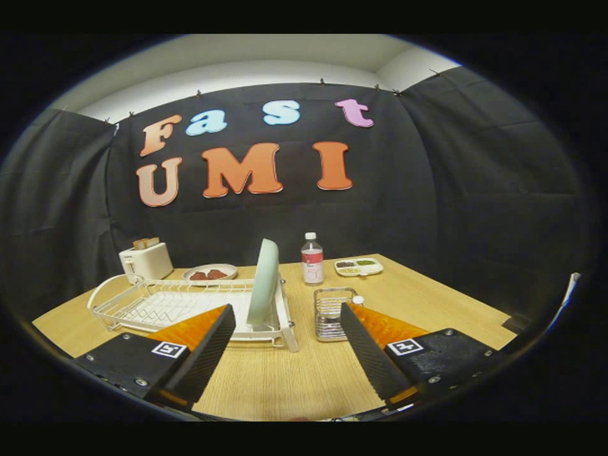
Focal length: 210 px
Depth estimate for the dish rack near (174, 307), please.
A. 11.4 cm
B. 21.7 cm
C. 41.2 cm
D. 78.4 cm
C. 41.2 cm
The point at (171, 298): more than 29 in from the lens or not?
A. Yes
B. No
B. No
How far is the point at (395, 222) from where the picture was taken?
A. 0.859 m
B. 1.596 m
A. 0.859 m
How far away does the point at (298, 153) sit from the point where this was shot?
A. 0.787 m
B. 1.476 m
A. 0.787 m
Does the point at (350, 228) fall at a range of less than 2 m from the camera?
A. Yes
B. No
A. Yes
